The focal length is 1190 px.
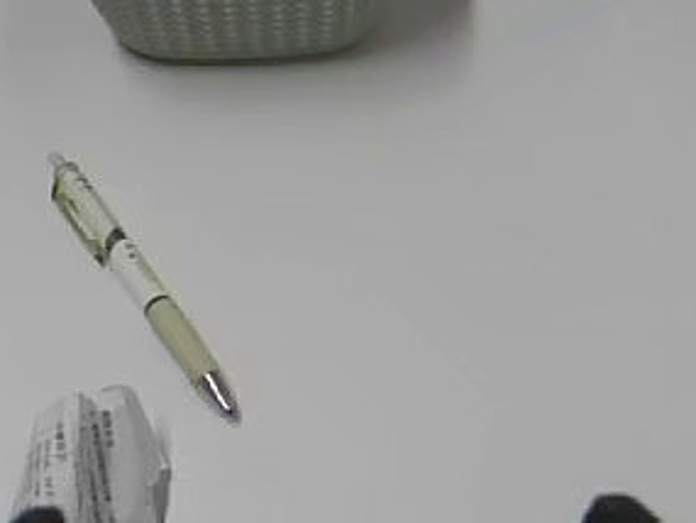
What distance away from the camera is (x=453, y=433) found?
39.5 centimetres

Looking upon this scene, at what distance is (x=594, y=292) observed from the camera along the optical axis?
0.43 m

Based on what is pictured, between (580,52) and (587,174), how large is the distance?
74 mm

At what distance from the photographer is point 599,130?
0.49m

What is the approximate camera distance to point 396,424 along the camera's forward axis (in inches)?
15.68

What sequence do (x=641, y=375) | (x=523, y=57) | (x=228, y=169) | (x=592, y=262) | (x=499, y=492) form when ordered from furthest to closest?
(x=523, y=57)
(x=228, y=169)
(x=592, y=262)
(x=641, y=375)
(x=499, y=492)

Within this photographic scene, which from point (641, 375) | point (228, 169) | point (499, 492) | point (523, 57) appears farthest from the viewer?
point (523, 57)

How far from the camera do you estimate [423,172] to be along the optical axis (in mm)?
476

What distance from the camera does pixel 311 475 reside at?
385 mm

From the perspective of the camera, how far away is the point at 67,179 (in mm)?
466

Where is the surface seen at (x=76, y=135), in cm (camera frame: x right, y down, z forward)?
(-11.0, -5.1, 49.3)

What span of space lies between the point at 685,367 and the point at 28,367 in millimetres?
228

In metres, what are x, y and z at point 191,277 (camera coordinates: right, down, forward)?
(-0.058, 0.006, 0.442)

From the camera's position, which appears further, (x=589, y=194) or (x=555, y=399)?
(x=589, y=194)

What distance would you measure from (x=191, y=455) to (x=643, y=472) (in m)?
0.15

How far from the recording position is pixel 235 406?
1.315 feet

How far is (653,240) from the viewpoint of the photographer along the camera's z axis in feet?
1.48

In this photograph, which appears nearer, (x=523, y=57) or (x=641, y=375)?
(x=641, y=375)

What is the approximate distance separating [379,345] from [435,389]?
0.03 meters

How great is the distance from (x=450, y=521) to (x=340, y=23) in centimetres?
22.6

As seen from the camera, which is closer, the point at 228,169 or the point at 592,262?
the point at 592,262

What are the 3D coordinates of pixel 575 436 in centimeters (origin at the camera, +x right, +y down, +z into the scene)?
(7.5, 5.8, 39.4)

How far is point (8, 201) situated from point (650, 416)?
0.26 metres
